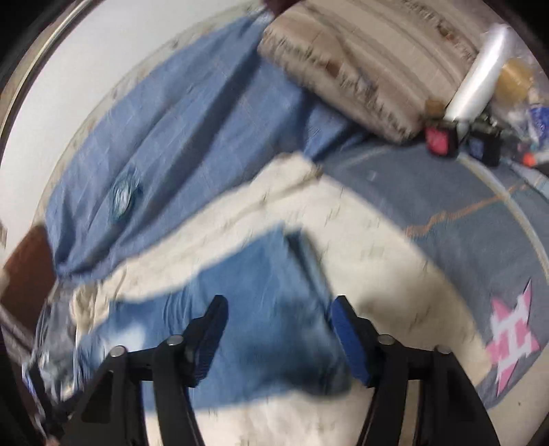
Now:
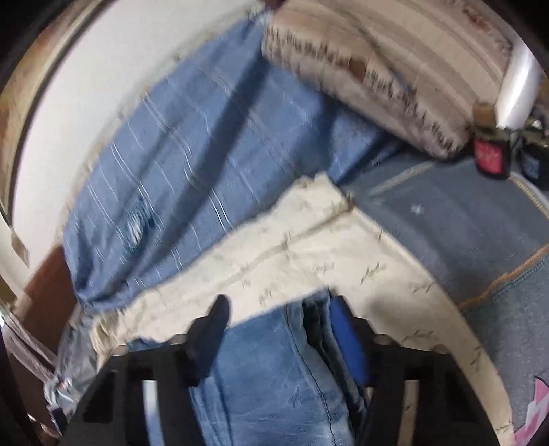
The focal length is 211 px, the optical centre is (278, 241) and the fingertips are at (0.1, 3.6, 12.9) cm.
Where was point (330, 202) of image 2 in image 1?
[303, 171]
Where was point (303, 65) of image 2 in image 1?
[291, 63]
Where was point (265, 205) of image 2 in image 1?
[247, 177]
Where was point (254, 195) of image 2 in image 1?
[238, 166]
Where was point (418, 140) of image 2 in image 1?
[377, 127]
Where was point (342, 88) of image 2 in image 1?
[319, 83]
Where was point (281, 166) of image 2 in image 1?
[264, 144]
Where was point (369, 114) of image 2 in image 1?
[338, 106]
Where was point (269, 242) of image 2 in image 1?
[250, 201]
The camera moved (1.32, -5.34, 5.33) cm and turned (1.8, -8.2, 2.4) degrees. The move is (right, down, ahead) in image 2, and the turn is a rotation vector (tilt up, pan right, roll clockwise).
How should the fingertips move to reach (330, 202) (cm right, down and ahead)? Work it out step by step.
Match in image 1: (303, 171)
Lens distortion: too large to triangulate
Depth: about 24.7 cm
Right of the camera: about 6.2 cm
Down from the camera: about -4.7 cm
Offset = (right, down, depth) - fingertips = (6.2, -4.7, 24.7) - (0.1, 3.6, 12.9) = (6.1, -8.3, 11.8) cm
Would the fingertips close on that exact spot? no
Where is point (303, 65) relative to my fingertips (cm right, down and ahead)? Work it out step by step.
Match in image 1: (291, 63)
Lens distortion: too large to triangulate
Depth: about 18.7 cm
Right of the camera: about 3.0 cm
Down from the camera: about -21.3 cm
Offset = (right, down, depth) - fingertips = (3.0, -21.3, 18.7) - (0.1, 3.6, 12.9) = (2.9, -24.9, 5.8) cm
Would the fingertips close on that exact spot? no
